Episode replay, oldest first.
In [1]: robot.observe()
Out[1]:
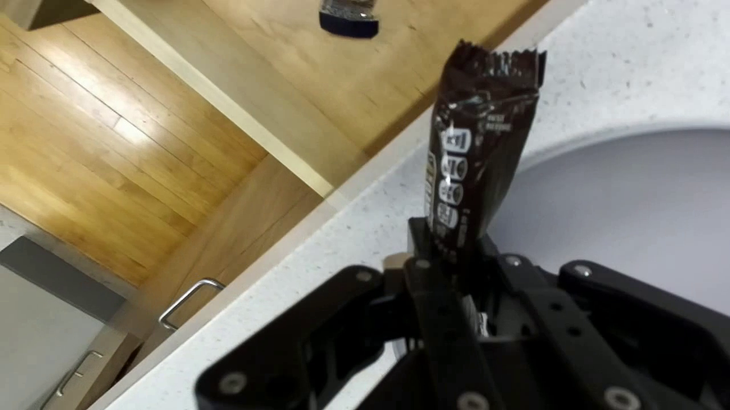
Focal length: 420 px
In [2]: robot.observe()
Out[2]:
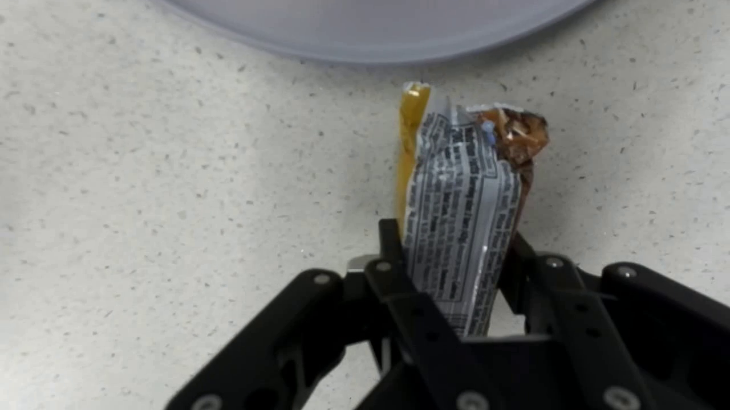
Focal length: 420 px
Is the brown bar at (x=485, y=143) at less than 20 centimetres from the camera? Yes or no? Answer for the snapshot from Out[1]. yes
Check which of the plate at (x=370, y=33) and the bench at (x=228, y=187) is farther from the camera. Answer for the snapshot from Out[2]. bench
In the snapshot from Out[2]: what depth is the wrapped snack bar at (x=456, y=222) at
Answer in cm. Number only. 13.6
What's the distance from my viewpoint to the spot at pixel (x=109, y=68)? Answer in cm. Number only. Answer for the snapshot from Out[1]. 116.9
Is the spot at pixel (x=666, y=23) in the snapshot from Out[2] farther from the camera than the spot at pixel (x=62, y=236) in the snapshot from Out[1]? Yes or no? no
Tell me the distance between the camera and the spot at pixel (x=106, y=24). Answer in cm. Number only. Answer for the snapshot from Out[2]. 14.3
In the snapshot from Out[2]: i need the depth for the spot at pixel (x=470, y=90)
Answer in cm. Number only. 16.4
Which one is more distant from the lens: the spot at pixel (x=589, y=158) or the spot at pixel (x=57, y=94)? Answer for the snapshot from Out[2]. spot at pixel (x=589, y=158)
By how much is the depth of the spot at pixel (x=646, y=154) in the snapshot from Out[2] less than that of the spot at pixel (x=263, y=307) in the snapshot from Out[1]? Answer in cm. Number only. 9.2
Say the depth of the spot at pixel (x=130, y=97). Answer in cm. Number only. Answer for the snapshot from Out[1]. 120.9
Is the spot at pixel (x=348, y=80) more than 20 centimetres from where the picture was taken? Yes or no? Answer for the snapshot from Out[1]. yes
